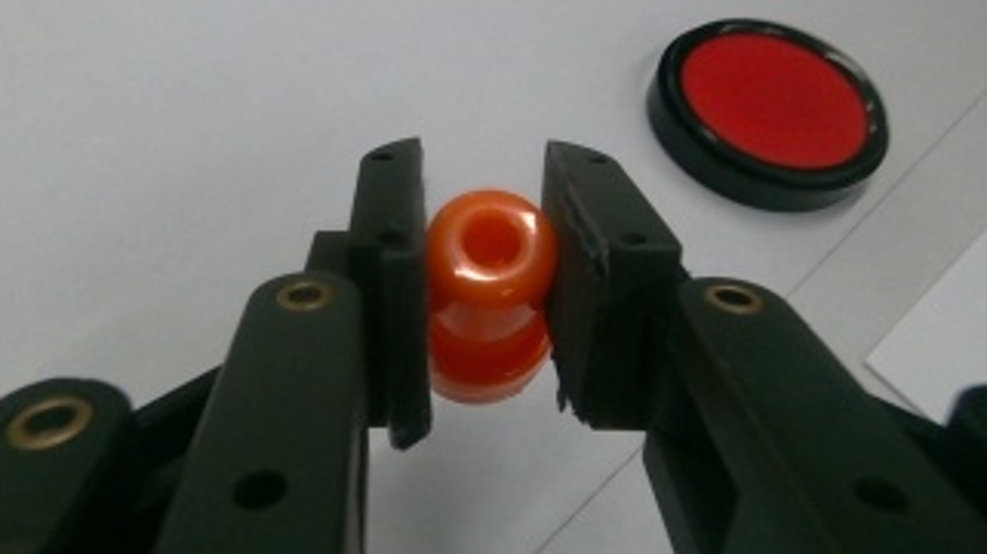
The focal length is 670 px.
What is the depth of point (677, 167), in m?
0.19
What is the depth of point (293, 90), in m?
0.20
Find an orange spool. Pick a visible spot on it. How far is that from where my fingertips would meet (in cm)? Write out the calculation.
Where the fingertips would meet: at (466, 233), depth ≈ 10.8 cm
Orange spool: at (493, 253), depth ≈ 10.3 cm
Forward = object depth - fingertip depth = 10.3 - 10.8 = -0.5 cm
Right of the fingertips ≈ 0.4 cm
Down from the fingertips ≈ 0.3 cm
Distance = √(forward² + right² + down²) = √((-0.5)² + 0.4² + 0.3²) = 0.7 cm
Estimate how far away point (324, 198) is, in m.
0.18
